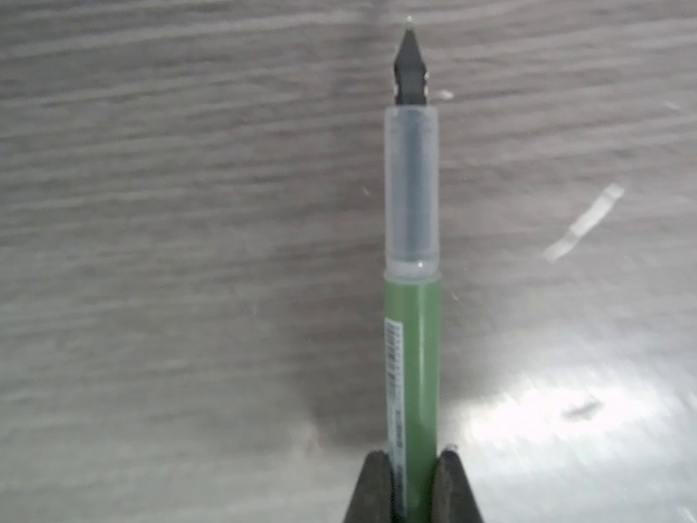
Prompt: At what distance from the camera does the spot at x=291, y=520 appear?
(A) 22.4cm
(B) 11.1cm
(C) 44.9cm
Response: (B)

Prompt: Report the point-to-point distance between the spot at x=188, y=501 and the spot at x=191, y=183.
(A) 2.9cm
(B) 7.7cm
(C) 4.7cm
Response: (B)

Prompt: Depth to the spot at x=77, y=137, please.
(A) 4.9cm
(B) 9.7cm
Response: (B)

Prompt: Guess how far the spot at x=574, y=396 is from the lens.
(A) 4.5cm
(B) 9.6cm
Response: (B)

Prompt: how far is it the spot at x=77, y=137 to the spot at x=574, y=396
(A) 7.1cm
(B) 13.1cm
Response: (B)

